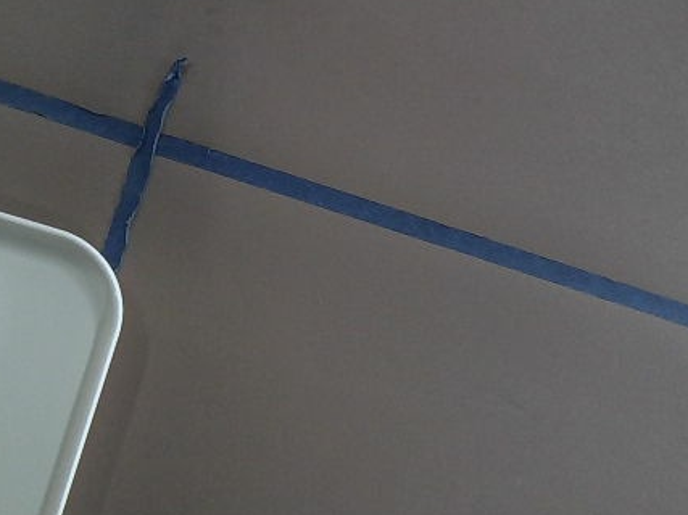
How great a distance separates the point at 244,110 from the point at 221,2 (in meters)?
0.049

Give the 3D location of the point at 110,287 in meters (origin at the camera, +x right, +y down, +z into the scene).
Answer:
(-0.097, 0.012, 0.309)

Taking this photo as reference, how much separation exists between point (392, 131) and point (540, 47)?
0.270 feet

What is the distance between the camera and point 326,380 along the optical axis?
0.329 meters

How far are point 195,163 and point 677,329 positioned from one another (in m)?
0.236

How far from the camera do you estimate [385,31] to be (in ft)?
1.149

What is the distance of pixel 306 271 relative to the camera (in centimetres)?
33.2

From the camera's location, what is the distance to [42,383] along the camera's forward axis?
30.7 cm

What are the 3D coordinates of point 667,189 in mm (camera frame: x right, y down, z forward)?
(153, -32, 364)

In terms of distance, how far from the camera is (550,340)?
1.138ft

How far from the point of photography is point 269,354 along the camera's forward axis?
0.326m

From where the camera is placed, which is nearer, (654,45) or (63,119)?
(63,119)

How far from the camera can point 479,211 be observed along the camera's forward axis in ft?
1.142

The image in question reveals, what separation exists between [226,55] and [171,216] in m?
0.076

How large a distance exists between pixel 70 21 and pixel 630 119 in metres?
0.259

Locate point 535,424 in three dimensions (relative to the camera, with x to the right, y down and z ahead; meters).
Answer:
(0.088, 0.076, 0.341)

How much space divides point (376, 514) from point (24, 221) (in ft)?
0.642

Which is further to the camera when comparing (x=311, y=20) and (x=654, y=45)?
(x=654, y=45)

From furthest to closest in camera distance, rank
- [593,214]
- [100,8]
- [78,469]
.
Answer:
1. [593,214]
2. [100,8]
3. [78,469]

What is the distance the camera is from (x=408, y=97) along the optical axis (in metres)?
0.348

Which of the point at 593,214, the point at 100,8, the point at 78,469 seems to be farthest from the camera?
the point at 593,214

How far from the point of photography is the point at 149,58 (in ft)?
1.088
